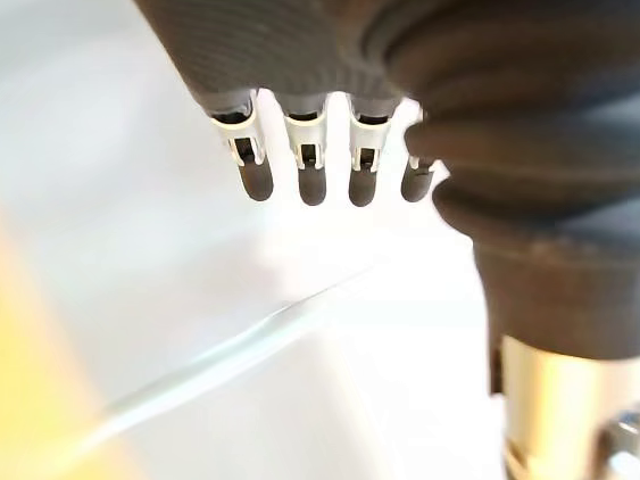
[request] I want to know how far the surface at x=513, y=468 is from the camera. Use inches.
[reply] About 5.1 inches
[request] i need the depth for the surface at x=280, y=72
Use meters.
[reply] About 0.116 meters
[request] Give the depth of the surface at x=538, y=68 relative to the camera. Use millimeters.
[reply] About 68 millimeters
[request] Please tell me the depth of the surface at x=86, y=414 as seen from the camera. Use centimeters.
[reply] About 29.4 centimeters
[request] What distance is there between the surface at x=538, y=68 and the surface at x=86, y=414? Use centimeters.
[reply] About 37.4 centimeters
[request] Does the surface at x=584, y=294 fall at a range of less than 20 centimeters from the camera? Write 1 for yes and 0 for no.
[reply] 1
